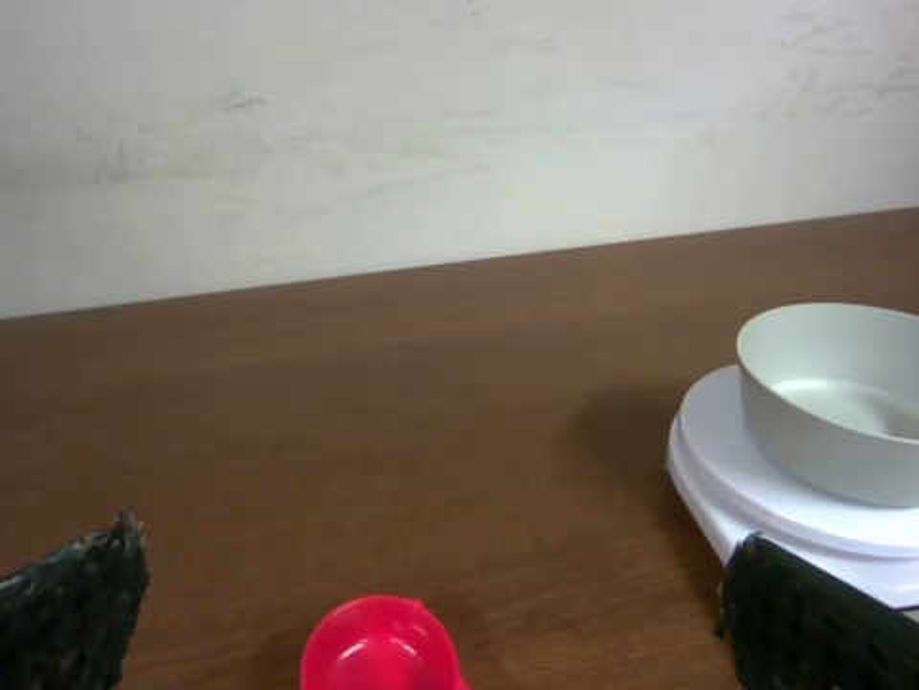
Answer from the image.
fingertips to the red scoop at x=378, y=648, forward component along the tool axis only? about 10.1 cm
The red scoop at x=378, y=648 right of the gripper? no
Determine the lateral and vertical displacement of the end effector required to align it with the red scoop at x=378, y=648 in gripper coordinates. 2.7 cm left / 14.9 cm down
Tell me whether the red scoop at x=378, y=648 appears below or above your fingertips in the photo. below
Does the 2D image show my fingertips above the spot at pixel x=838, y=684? yes
